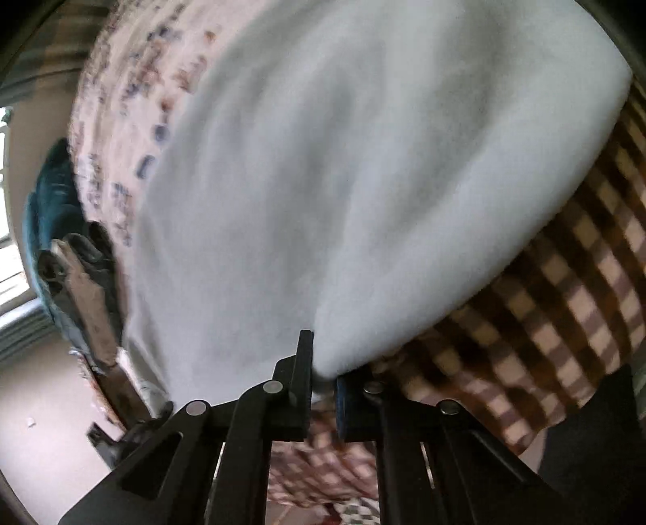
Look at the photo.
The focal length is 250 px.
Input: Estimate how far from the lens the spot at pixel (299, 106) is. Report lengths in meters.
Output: 0.112 m
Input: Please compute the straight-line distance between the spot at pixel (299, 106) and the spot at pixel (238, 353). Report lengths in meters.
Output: 0.167 m
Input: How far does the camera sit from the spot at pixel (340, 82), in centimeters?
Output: 10.1 cm
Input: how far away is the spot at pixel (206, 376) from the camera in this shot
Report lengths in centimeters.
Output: 19.5 cm
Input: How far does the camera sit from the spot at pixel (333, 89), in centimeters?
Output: 10.3 cm
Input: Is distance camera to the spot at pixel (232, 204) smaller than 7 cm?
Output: no
